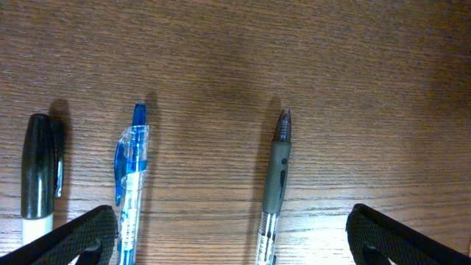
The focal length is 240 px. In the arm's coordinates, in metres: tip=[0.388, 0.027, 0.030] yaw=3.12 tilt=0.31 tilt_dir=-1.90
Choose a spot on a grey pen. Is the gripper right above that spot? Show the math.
Grey pen: at (277, 173)
Spot straight below the gripper: (227, 181)
Error right in the picture ≈ 0.026 m
Error up in the picture ≈ 0.008 m
Picture right, in the arm's axes = (cos(yaw), sin(yaw)) = (cos(3.12), sin(3.12)) = (-1.000, 0.022)
Picture up, in the arm's axes = (-sin(yaw), cos(yaw)) = (-0.022, -1.000)
Move = error right · picture right + error up · picture up = 0.026 · (-1.000, 0.022) + 0.008 · (-0.022, -1.000) = (-0.026, -0.007) m
Target = tip + move = (0.388, 0.027) + (-0.026, -0.007) = (0.362, 0.020) m
Length of the move = √((-0.026)² + (-0.007)²) = 0.027 m
Lined up (within 0.02 m)? 0.027 ≥ 0.02, so no
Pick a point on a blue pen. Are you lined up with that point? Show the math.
Blue pen: at (131, 149)
Spot straight below the gripper: (227, 181)
Error right in the picture ≈ -0.047 m
Error up in the picture ≈ 0.021 m
Picture right, in the arm's axes = (cos(yaw), sin(yaw)) = (cos(3.12), sin(3.12)) = (-1.000, 0.022)
Picture up, in the arm's axes = (-sin(yaw), cos(yaw)) = (-0.022, -1.000)
Move = error right · picture right + error up · picture up = -0.047 · (-1.000, 0.022) + 0.021 · (-0.022, -1.000) = (0.047, -0.022) m
Target = tip + move = (0.388, 0.027) + (0.047, -0.022) = (0.435, 0.005) m
Length of the move = √(0.047² + (-0.022)²) = 0.052 m
Lined up (within 0.02 m)? 0.052 ≥ 0.02, so no
